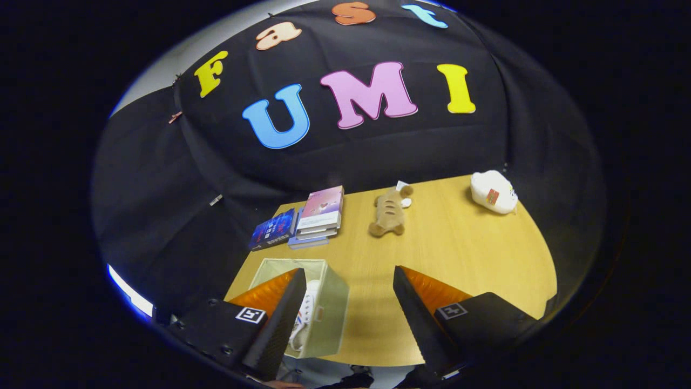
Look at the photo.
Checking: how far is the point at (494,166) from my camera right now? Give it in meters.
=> about 0.750 meters
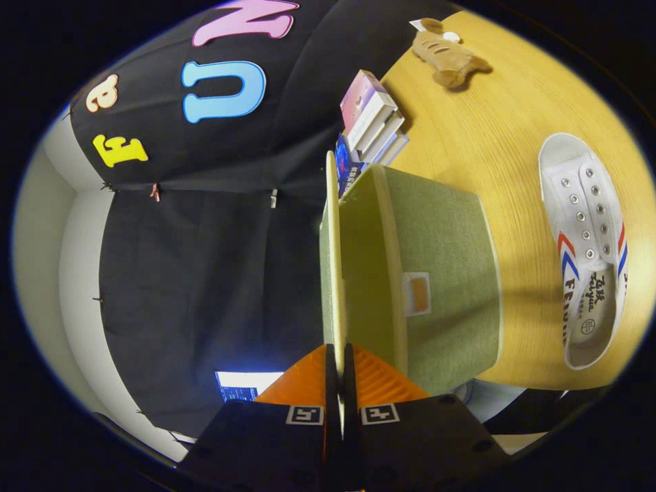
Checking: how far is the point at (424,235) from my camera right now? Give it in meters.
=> about 0.196 meters
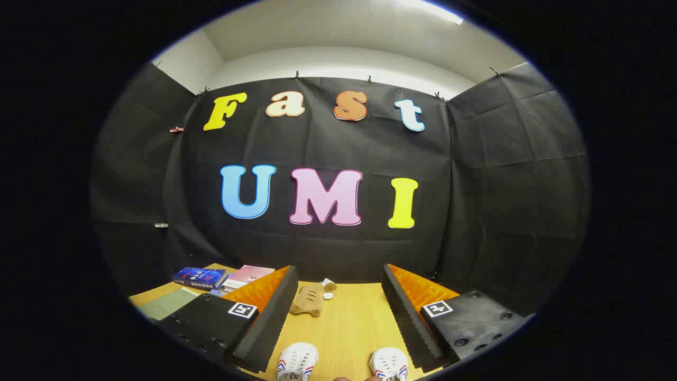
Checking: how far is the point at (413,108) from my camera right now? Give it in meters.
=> about 0.962 meters
